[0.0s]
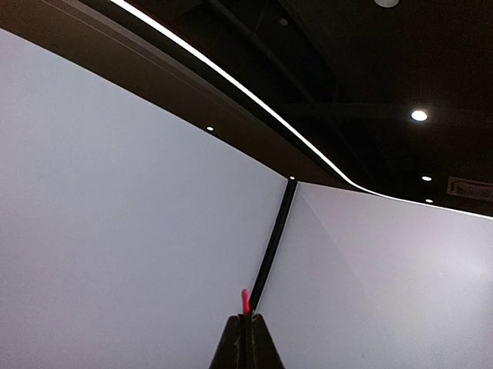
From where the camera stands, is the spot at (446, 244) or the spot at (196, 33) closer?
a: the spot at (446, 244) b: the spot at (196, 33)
a
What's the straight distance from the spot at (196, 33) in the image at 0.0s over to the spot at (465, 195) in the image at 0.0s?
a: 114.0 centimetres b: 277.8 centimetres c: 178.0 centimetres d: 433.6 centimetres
d
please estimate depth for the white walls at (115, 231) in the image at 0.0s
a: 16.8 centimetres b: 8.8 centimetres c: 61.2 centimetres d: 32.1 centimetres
c
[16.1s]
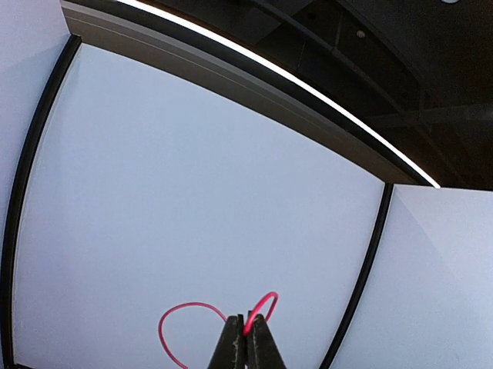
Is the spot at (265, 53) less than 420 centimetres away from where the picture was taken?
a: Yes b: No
a
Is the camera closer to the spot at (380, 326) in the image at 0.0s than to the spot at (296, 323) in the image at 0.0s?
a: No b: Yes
b
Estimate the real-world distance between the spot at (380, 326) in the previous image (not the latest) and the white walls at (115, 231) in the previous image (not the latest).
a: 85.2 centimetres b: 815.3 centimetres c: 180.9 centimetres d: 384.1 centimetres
a
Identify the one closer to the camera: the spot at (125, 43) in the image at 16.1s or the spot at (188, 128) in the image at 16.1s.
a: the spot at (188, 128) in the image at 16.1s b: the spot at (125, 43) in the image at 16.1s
a
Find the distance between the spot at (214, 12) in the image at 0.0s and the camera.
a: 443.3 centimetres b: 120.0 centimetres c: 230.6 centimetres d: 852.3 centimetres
c
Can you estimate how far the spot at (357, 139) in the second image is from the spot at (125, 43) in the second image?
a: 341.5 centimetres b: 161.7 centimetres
a
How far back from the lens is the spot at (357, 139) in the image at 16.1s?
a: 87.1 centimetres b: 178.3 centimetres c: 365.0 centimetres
c
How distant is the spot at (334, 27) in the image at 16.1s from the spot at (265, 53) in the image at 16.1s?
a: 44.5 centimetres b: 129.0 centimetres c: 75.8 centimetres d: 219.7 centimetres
c
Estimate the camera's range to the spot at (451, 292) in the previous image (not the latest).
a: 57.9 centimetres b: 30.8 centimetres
a
